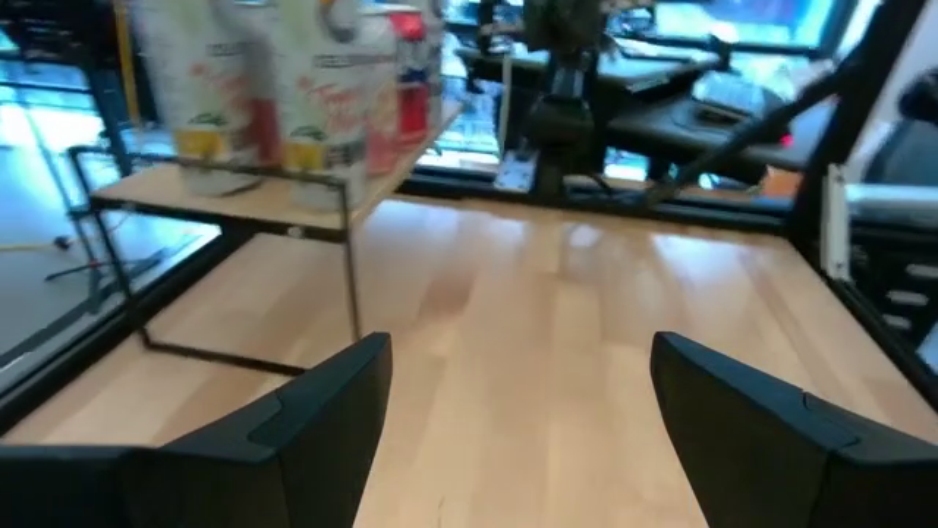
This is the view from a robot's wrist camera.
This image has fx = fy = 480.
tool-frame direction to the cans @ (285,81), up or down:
Up.
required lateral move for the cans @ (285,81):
Left.
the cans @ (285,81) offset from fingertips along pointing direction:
212 mm.
